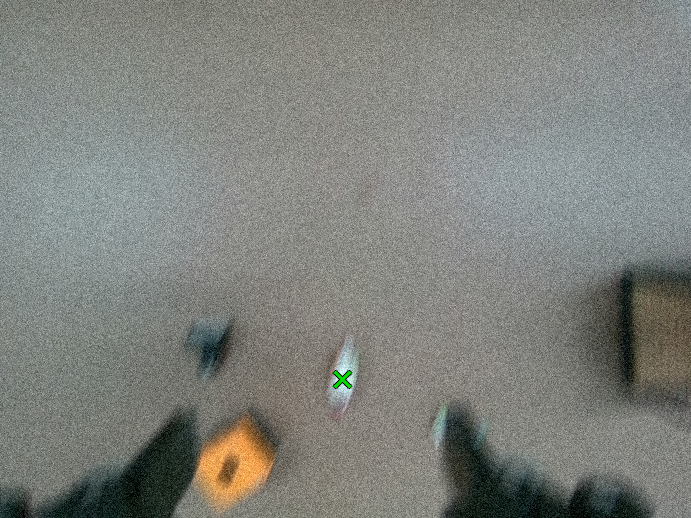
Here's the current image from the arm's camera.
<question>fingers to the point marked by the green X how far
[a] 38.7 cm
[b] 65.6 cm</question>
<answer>[a] 38.7 cm</answer>
